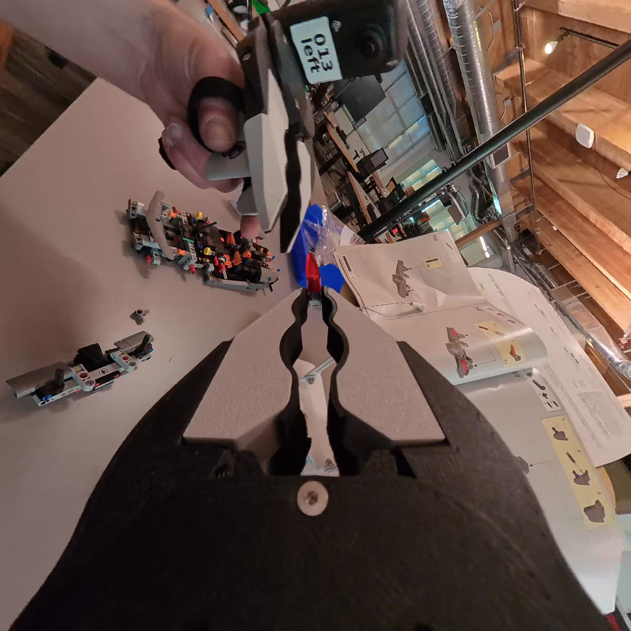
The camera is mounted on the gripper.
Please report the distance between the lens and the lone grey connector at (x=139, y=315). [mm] ~290 mm
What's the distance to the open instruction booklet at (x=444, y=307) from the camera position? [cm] ~36.1 cm
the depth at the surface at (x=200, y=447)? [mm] ~62 mm
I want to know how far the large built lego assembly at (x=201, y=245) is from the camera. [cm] ~37.3 cm
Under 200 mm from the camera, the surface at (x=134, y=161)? no
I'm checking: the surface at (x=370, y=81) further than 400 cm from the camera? yes
